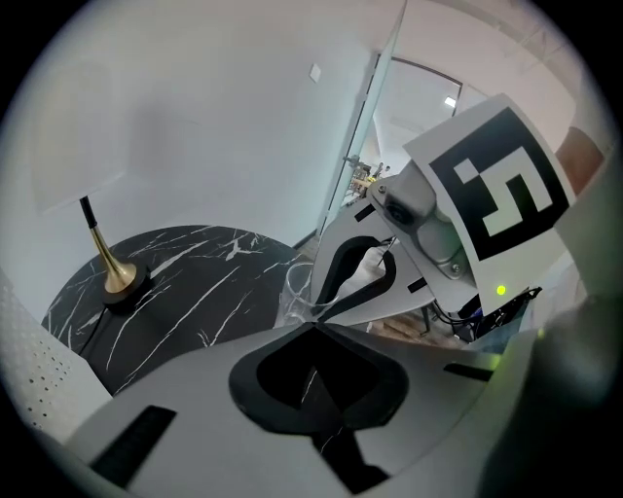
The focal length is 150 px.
Could you estimate how far point (340, 159) is from the camera, in millimeters? Leave out the unit. 1298
How far from the camera would you say point (255, 256) is, in millimeters? Leave out the unit. 373
For this photo, is point (190, 283) or point (391, 266) closer to the camera? point (391, 266)
How far do you reckon point (279, 177) is from point (187, 272), in millimeters? Leave out the unit. 669
Which is closer: point (187, 272), point (279, 177)? point (187, 272)
is point (299, 121) further away than 1300 mm from cam no
Measure the straight-line distance from point (190, 283) to point (299, 121). In millimeters, please. Leave out the unit. 868
